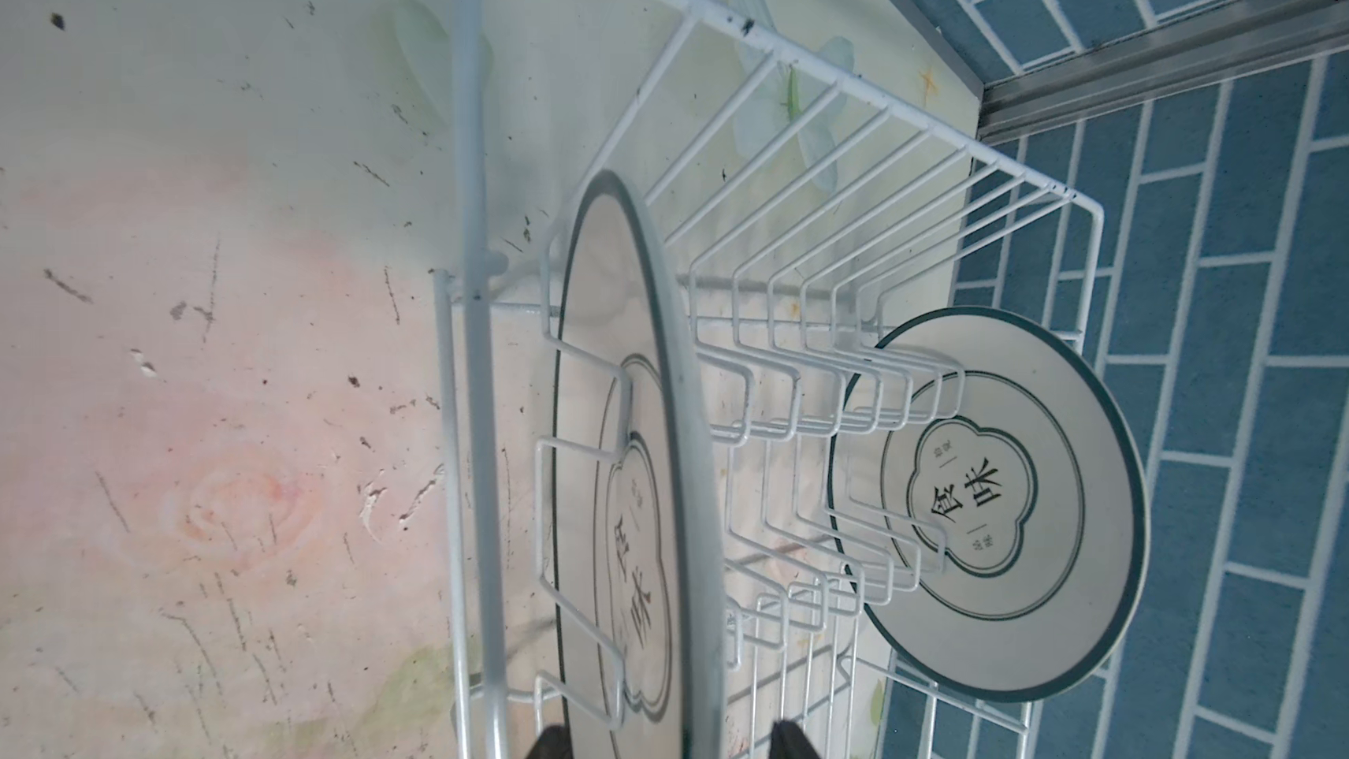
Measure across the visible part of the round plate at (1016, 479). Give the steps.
Actual span ≈ 14.0 cm
Edges: (883, 546), (1134, 445)
Span in pixels = √((1134 − 883)² + (546 − 445)²) = 271 px
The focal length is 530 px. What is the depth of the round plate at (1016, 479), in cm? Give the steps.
Depth = focal length × actual span ÷ span in pixels = 530 × 14.0 ÷ 271 = 27.4 cm
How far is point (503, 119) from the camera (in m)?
0.204
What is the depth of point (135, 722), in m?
0.163
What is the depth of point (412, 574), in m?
0.207
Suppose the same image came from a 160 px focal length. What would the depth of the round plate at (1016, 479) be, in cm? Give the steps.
Depth = focal length × actual span ÷ span in pixels = 160 × 14.0 ÷ 271 = 8.3 cm
